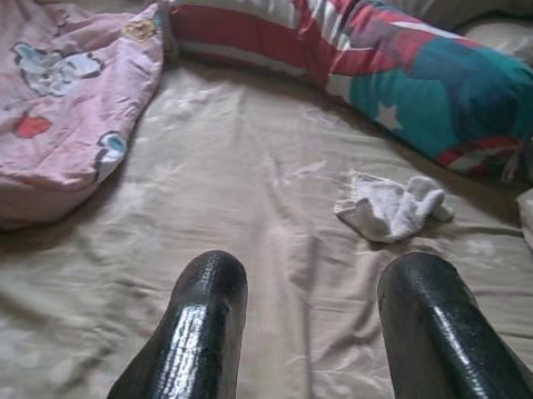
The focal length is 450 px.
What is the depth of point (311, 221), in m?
0.668
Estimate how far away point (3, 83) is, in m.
0.769
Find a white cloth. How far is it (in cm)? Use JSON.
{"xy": [387, 212], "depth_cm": 68.0}
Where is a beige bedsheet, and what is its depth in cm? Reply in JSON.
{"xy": [37, 313], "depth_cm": 48.0}
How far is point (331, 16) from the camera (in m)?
0.880
